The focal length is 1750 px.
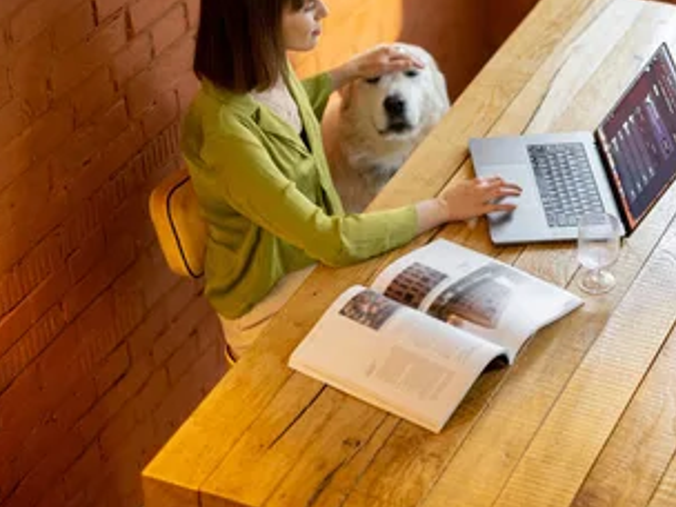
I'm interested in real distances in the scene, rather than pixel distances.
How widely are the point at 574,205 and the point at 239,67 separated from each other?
642mm

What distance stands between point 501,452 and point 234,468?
0.39 m

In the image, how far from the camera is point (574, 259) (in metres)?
2.97

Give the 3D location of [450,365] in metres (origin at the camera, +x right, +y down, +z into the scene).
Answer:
(0.17, 0.17, 2.67)

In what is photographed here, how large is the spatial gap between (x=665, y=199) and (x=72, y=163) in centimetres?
106

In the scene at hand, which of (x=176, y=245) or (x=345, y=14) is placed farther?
(x=345, y=14)

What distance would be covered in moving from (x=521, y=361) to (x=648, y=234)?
0.44 m

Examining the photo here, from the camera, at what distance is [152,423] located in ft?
11.7

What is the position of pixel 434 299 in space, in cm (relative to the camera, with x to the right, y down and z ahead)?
(16, 7, 282)

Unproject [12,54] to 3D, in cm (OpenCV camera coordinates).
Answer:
(-53, -32, 287)

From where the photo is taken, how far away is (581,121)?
332cm

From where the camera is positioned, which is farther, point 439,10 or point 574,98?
point 439,10

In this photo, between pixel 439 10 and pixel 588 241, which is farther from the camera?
pixel 439 10

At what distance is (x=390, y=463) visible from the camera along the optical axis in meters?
2.57

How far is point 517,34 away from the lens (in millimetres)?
3626

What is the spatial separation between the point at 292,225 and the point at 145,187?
0.50 metres

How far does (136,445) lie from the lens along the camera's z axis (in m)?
3.54

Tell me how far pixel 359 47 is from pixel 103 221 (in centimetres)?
103

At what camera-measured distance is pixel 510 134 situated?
3.29 m

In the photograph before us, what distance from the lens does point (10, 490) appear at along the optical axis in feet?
10.5

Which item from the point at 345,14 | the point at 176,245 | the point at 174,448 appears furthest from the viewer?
the point at 345,14

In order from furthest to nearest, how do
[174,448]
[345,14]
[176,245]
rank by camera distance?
[345,14] → [176,245] → [174,448]

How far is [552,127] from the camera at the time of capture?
331 centimetres
